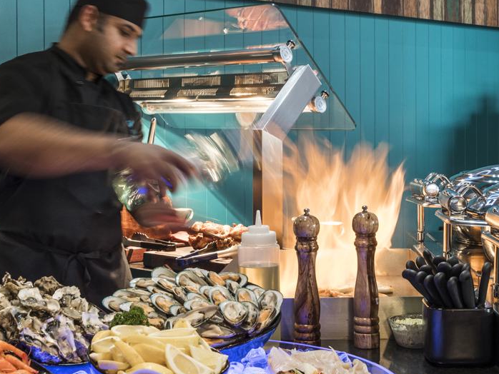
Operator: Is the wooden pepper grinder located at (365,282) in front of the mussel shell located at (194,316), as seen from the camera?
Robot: No.
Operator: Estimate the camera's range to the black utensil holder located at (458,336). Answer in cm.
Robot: 154 cm.
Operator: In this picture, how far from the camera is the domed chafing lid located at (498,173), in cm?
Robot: 272 cm.
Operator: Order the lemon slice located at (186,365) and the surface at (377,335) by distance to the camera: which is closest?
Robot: The lemon slice located at (186,365).
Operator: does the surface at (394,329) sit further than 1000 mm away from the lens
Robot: Yes.
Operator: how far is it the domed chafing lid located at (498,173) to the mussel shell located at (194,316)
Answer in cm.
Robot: 166 cm.
